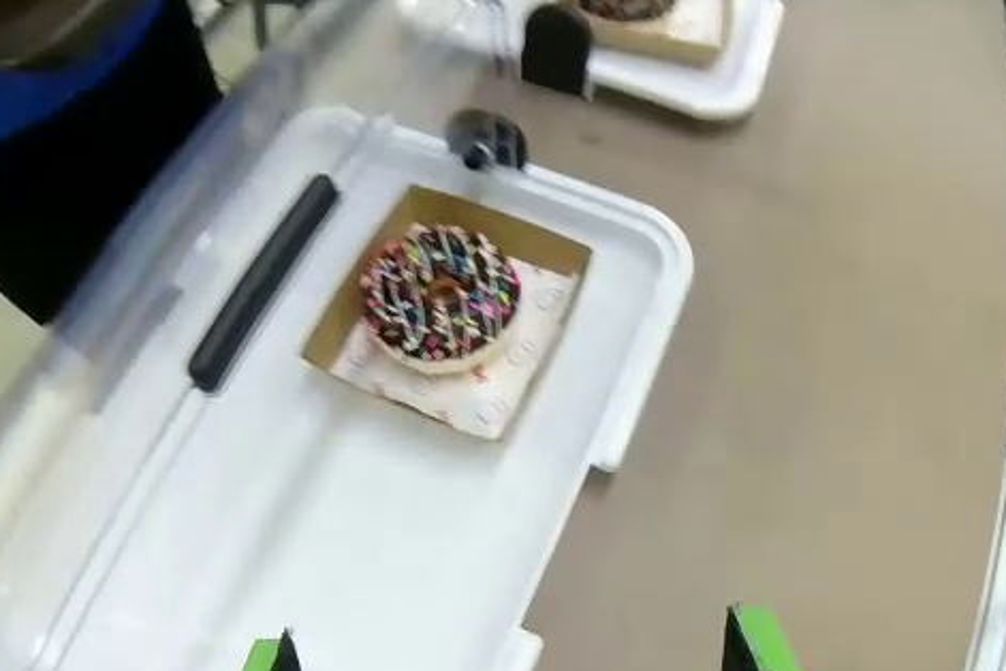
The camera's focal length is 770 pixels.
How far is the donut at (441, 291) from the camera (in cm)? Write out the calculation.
Actual size ≈ 8.8 cm
Opposite edges: (388, 351), (492, 246)
Size in pixels = √((492 - 388)² + (351 - 246)²) = 148 px
Depth = focal length × actual size / size in pixels = 770 × 8.8 / 148 = 45.8 cm
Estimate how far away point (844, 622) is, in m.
0.404
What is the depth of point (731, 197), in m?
0.526
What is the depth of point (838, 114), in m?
0.565
